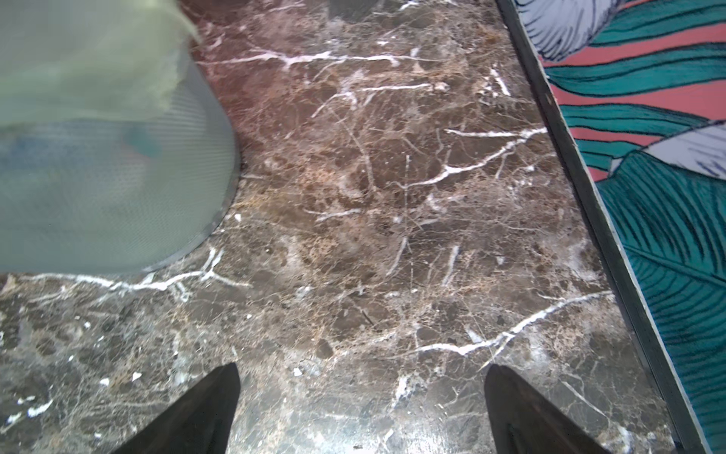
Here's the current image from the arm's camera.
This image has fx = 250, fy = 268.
Operator: i need the depth for point (217, 93)
Report lengths in centimeters.
Robot: 30.7
Operator: Range to point (75, 415) (centimeters)?
Robot: 22.9
Operator: How much distance separates the camera from point (569, 251) (centimeters)?
Robot: 26.3
Operator: distance camera point (646, 47)
Report lengths in centimeters.
Robot: 25.4
Operator: I want to know how far point (646, 47) is from point (217, 93). Report lengths in centimeters.
Robot: 45.9
Operator: How far does point (585, 429) lie from the point of view of this shot (centimeters)?
Robot: 22.6
Operator: Compare the depth of point (219, 20) and point (561, 377); which is closer to the camera?
Robot: point (561, 377)
Operator: I'd like to know the distance between point (561, 377) and point (569, 251). Report lengths in centimeters.
Robot: 11.4
